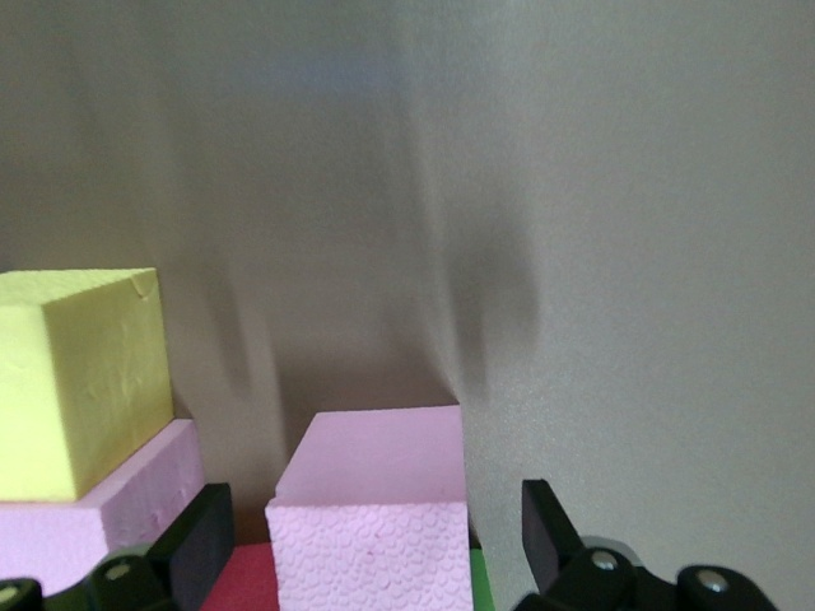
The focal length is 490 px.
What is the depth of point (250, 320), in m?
0.20
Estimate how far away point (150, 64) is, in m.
0.18
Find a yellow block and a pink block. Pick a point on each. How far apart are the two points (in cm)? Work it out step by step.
Yellow block: pixel (85, 397), depth ≈ 15.4 cm
Pink block: pixel (366, 514), depth ≈ 13.7 cm
Difference across the image ≈ 9.5 cm
Depth difference = 15.4 - 13.7 = 1.7 cm
Straight-line distance = sqrt(difference across the image^2 + depth difference^2) = sqrt(9.5^2 + 1.7^2) = 9.7 cm
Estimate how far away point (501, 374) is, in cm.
19.8
